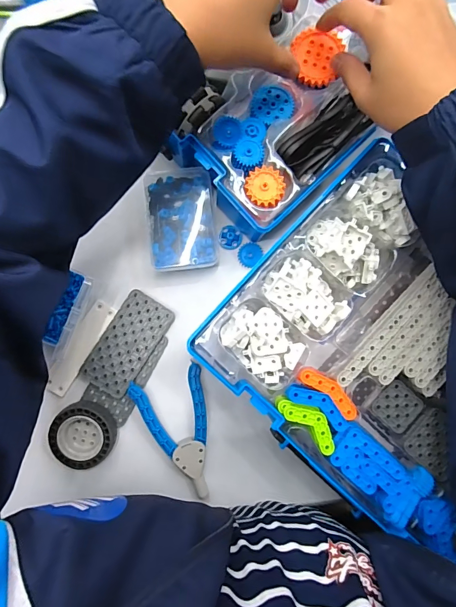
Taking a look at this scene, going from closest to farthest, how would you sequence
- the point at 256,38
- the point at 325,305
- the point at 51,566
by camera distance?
the point at 51,566, the point at 256,38, the point at 325,305

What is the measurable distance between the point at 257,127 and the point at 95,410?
0.31 metres

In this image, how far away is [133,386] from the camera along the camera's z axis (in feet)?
1.17

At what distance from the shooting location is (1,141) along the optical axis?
8.08 inches

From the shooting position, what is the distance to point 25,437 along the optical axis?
29.4cm

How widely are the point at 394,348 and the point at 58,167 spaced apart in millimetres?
297

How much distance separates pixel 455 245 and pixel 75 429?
14.47 inches

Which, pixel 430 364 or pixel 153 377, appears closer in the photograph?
pixel 430 364

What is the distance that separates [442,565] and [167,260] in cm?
29.9

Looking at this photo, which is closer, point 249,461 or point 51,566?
point 51,566

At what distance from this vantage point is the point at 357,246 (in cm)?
32.5

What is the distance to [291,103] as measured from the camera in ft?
1.11

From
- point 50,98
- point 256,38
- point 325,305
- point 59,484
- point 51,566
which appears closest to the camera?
point 51,566

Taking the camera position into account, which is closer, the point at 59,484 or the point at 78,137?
the point at 78,137

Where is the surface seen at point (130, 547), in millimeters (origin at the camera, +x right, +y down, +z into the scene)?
(-57, 142, 213)

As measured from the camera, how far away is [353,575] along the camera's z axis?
21.1 centimetres

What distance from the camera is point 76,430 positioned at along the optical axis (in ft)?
1.18

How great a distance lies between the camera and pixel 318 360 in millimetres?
381

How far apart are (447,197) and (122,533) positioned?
0.991 feet

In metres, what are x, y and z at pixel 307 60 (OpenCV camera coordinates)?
(0.071, -0.218, 0.328)

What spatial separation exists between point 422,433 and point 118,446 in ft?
0.97

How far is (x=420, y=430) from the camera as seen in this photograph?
337 mm

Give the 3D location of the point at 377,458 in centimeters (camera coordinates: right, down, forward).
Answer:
(13.1, 13.6, 32.1)
